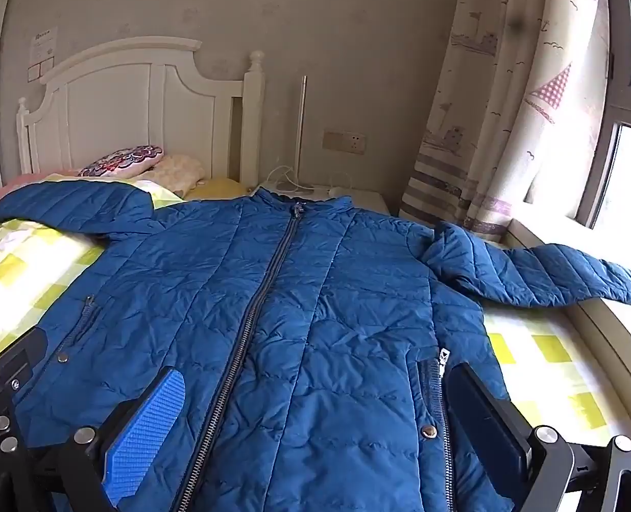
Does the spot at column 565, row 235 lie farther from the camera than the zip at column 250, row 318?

Yes

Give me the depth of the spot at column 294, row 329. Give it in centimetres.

Depth: 30.0 cm.

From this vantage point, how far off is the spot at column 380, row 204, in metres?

Roughly 1.206 m.

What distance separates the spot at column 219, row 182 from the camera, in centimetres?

About 123.6 cm from the camera.

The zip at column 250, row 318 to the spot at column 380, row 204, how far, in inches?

Looks like 38.9 in.

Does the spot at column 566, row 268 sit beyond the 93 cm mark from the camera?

No

